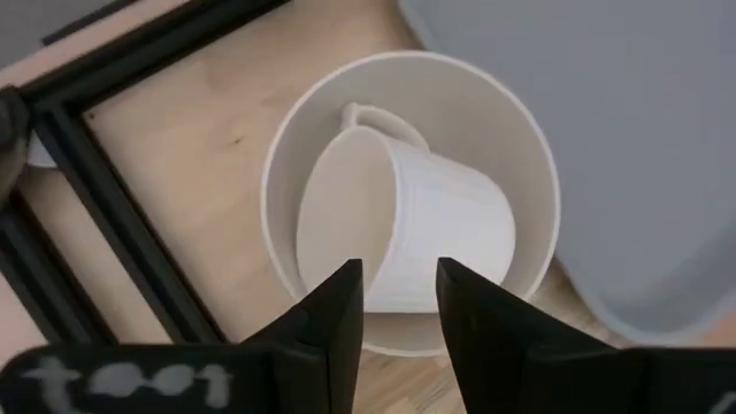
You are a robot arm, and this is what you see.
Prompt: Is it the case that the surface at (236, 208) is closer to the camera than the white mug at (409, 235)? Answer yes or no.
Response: no

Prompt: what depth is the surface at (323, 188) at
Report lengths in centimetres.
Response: 19.0 centimetres

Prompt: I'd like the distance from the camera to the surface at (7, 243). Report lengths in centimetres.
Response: 21.5 centimetres

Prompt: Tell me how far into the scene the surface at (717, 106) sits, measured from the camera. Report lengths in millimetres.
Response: 295 millimetres

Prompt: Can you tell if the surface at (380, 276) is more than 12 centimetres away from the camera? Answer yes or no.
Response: yes

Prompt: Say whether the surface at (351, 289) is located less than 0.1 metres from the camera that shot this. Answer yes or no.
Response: yes

